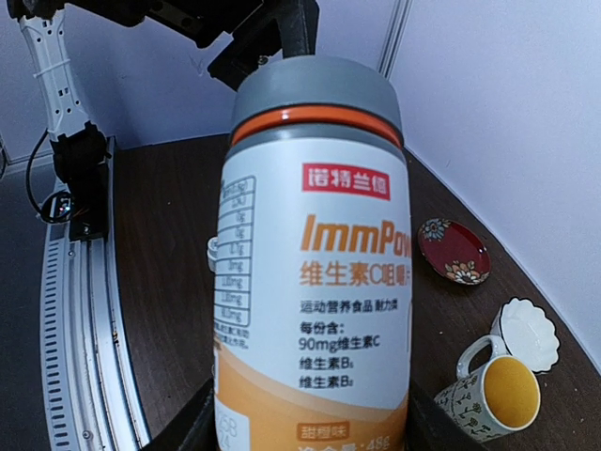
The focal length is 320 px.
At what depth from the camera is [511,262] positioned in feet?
1.856

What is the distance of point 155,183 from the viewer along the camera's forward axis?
549 mm

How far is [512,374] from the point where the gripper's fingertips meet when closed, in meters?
0.327

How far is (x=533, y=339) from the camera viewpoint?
1.361 ft

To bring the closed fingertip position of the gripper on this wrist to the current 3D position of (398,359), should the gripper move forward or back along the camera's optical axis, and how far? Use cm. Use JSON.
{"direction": "back", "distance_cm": 2.8}

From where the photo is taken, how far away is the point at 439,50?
65.6cm

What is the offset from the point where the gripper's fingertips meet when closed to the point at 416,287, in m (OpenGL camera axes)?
(0.177, -0.049, -0.392)

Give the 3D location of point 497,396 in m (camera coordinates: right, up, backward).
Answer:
(0.235, -0.212, -0.301)

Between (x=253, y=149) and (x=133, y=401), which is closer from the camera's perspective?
(x=253, y=149)

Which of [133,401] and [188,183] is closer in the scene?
[133,401]

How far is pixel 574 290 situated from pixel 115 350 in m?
0.791

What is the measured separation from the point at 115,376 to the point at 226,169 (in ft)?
1.193

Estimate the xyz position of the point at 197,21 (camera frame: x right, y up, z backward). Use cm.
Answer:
(-5.8, 10.9, -14.1)

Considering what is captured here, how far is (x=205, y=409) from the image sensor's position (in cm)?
7.5

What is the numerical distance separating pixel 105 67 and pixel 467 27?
31.23 inches

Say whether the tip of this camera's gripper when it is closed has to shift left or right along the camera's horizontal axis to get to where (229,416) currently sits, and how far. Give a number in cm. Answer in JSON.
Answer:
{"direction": "left", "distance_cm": 1.8}

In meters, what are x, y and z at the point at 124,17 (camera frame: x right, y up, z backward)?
(-0.082, 0.094, -0.108)

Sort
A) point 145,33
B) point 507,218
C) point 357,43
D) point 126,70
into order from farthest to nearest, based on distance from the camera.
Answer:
point 357,43
point 507,218
point 126,70
point 145,33

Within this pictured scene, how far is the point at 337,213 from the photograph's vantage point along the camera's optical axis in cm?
6.3

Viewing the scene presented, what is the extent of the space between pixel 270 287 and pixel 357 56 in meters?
0.871

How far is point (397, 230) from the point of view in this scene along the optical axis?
6.9cm

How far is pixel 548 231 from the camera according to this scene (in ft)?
1.688

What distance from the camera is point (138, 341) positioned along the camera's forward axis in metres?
0.344

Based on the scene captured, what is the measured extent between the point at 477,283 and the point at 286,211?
52.9cm

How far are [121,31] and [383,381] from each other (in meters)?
0.700

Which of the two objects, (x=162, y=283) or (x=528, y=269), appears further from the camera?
(x=528, y=269)

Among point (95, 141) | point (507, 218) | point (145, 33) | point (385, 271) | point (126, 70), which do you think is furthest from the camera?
point (507, 218)
